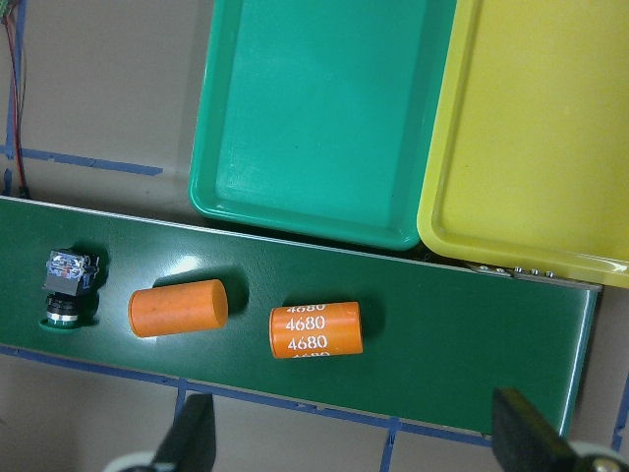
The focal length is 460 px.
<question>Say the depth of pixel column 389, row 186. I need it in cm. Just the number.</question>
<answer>48.7</answer>
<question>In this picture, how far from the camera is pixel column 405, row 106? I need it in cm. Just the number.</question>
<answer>47.9</answer>
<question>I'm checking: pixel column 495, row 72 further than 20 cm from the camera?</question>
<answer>Yes.</answer>
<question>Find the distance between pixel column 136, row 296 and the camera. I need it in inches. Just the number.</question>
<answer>16.7</answer>
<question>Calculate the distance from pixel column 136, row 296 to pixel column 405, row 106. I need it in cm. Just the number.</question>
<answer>32.7</answer>
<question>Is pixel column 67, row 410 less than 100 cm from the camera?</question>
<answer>Yes.</answer>
